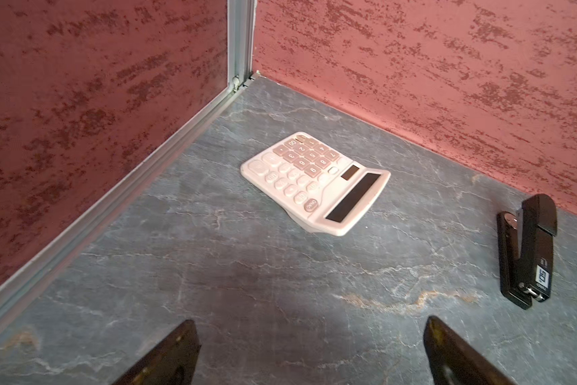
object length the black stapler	0.139 meters
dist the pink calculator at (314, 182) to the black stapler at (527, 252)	0.271 meters
